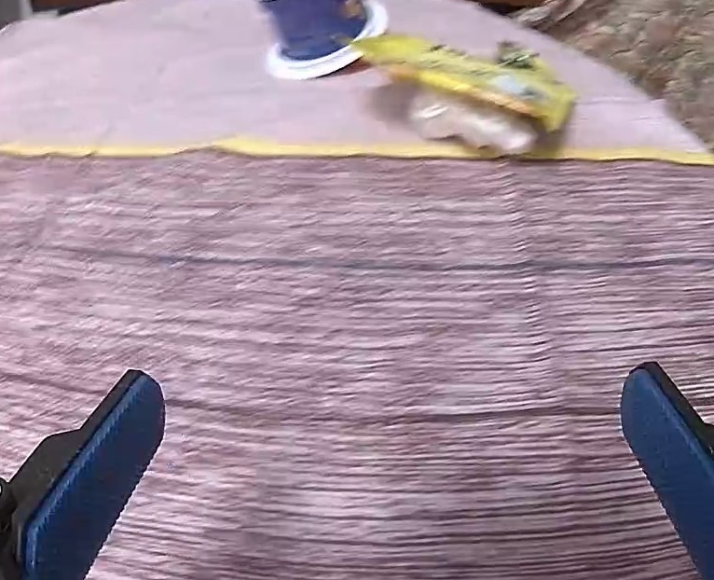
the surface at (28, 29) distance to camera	48 cm
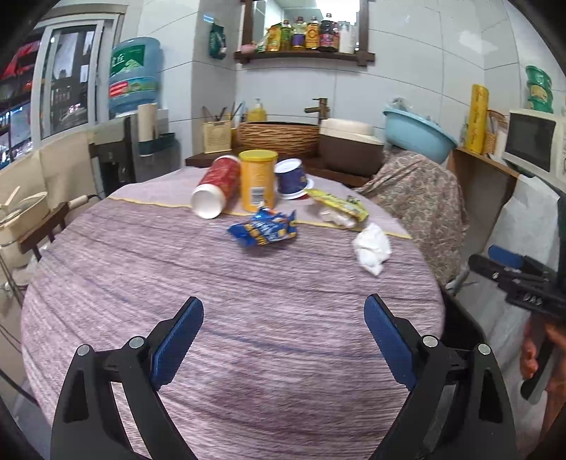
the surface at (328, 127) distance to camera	65 cm
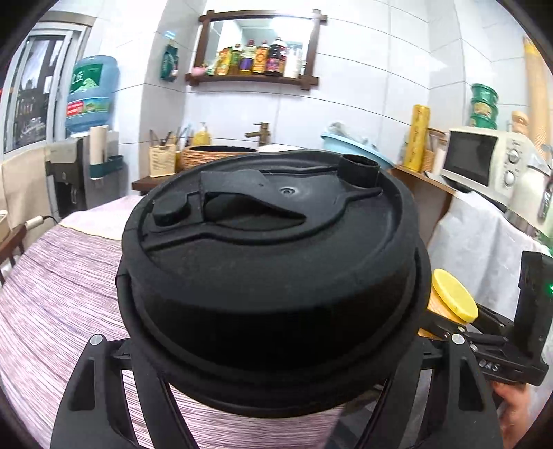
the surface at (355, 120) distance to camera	99 cm
